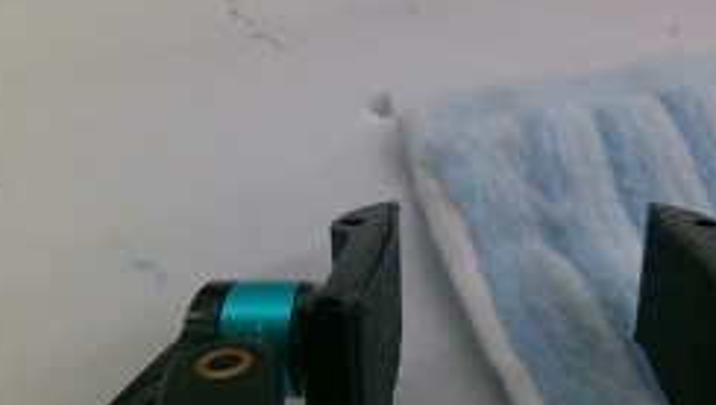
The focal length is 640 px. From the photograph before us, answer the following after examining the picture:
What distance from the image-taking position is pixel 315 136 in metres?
0.142

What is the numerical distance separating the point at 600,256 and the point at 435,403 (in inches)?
1.82

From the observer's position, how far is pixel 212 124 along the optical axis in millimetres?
143

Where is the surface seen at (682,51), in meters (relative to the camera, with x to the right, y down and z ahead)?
(0.086, -0.040, 0.159)

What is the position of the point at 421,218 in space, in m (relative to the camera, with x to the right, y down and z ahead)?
(0.013, 0.003, 0.130)

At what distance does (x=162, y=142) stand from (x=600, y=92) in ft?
0.329

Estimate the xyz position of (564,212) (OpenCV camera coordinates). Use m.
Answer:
(0.044, 0.002, 0.131)

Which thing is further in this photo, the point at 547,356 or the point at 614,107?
the point at 614,107

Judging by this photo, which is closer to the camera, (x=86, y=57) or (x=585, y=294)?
(x=585, y=294)

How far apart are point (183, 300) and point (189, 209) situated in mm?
19

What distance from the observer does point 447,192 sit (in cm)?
13.4

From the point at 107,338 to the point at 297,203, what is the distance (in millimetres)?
42

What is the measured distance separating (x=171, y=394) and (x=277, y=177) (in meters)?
0.074

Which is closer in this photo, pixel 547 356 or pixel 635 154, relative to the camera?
pixel 547 356

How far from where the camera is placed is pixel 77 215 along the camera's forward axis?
0.427 ft

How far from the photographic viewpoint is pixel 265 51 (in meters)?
0.155

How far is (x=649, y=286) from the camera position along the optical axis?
9.0 cm

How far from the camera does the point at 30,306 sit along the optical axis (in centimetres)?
12.0

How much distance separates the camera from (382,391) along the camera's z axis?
0.082m

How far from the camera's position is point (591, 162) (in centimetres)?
13.8

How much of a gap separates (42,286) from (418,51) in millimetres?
93
